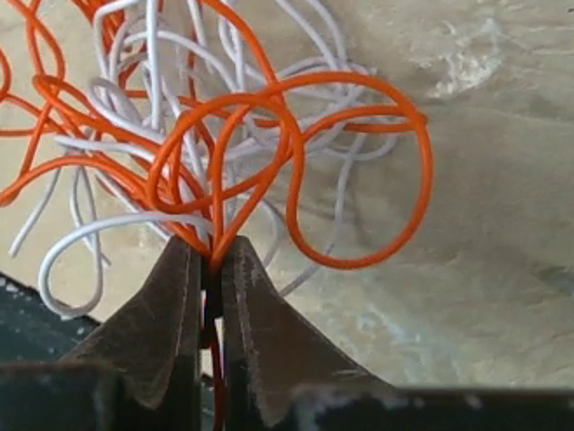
Input: how far away is the point at (370,60) from the camera in this shot
Output: It's roughly 0.163 m from the lens.
Input: How do the point at (313,302) and the point at (468,51) compare, which is closer to the camera?
Output: Going with the point at (468,51).
Input: Which would the camera see as farther away: the point at (60,14) or the point at (428,248)?
Output: It would be the point at (60,14).
